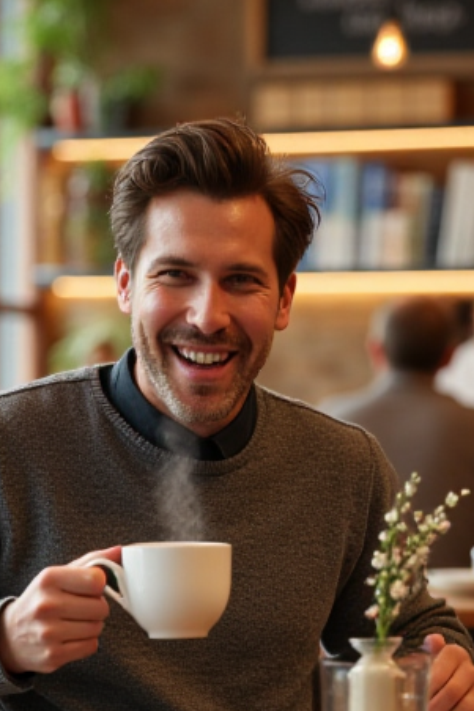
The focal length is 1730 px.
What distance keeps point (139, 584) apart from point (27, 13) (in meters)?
5.54

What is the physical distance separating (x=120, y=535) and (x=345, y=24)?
530 cm

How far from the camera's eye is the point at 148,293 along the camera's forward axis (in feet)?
6.07

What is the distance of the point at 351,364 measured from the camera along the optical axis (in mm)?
6930

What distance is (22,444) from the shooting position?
6.03 ft

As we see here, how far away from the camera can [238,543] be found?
1846mm

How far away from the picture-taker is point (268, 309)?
1866 mm

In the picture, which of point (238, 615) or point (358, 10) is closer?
point (238, 615)

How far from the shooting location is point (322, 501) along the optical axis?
195 cm

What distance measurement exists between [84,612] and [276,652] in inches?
15.6

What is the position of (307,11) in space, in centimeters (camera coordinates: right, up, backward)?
(28, 135, -693)

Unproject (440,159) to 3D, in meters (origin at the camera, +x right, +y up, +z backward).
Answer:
(0.79, 0.76, -6.78)

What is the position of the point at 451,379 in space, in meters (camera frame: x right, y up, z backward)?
(0.81, -0.09, -6.56)

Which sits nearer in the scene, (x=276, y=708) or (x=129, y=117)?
(x=276, y=708)

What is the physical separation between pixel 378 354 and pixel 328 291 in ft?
7.96

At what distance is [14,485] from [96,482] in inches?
3.5

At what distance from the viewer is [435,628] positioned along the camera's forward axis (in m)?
1.93

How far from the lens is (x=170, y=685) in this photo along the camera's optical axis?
1767 millimetres

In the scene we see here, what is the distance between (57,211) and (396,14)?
1.53 m

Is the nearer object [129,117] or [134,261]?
[134,261]

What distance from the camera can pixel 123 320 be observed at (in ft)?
23.3
